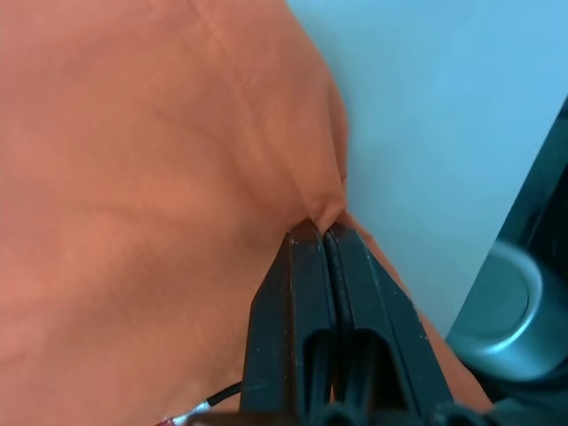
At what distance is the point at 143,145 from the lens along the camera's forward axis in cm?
9.1

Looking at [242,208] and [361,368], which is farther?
[242,208]

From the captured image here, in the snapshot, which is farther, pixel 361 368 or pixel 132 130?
pixel 132 130

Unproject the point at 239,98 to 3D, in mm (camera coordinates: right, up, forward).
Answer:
(-11, 27, 83)

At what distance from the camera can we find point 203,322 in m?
0.102

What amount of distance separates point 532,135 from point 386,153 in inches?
1.99

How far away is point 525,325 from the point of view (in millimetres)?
256

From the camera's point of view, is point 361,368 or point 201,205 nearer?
point 361,368

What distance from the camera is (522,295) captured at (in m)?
0.254

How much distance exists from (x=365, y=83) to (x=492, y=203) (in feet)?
0.186

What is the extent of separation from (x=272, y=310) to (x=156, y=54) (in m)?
0.065

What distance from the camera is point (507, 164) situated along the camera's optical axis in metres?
0.110

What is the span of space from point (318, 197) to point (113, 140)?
0.055 m

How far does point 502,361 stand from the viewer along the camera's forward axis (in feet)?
0.854

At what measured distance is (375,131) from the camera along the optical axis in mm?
97

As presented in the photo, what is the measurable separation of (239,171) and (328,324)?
1.81 inches

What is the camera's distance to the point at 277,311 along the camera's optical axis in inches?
2.58

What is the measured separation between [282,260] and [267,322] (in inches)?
0.64

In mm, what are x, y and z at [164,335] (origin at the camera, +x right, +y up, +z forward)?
(-35, -36, 103)

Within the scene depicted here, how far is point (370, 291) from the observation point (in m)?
0.066

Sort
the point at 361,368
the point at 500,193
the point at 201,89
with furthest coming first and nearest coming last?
the point at 500,193
the point at 201,89
the point at 361,368

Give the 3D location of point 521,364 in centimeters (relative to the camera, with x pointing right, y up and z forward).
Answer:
(17.8, -11.4, 25.9)

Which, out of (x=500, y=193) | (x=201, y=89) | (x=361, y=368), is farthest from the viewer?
(x=500, y=193)
